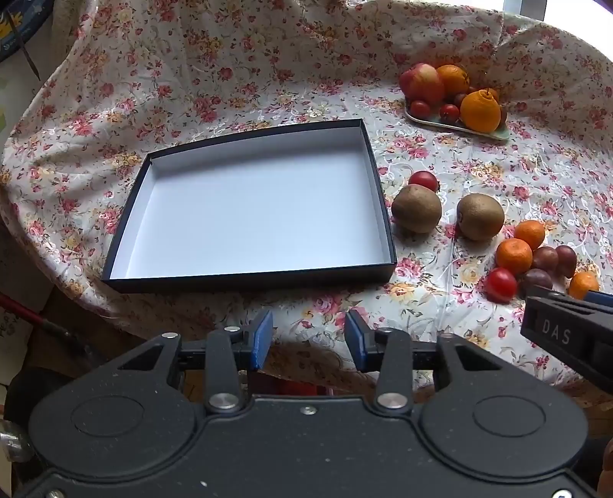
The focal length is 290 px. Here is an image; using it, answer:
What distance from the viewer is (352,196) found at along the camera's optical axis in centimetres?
32.7

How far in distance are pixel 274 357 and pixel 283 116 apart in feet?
1.224

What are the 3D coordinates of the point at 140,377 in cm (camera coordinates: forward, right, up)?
(6.2, -4.6, -3.5)

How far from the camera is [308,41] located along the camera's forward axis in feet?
1.386

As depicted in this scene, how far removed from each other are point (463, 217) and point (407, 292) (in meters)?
0.103

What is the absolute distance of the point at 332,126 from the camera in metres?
0.351

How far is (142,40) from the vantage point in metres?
0.332

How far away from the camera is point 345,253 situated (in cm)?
29.2

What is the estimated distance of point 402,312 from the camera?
0.797 feet

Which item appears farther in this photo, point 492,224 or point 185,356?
point 492,224

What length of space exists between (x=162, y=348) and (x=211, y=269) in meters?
0.229

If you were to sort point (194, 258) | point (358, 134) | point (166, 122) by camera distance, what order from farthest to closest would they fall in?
point (166, 122) → point (358, 134) → point (194, 258)

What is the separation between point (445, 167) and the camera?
34.1 cm

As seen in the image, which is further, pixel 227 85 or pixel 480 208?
pixel 227 85

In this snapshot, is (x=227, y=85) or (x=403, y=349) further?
(x=227, y=85)

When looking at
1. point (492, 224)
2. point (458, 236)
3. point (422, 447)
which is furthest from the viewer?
point (458, 236)

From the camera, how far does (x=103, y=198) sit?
37.7cm

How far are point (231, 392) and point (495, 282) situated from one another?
0.867 feet

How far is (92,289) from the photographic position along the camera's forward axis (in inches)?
13.89

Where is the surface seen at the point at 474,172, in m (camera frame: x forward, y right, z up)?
(0.331, 0.223, 0.105)

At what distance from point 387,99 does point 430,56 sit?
13.0 centimetres

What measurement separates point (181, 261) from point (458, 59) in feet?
1.827

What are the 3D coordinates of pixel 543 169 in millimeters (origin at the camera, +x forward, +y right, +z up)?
(324, 368, 125)
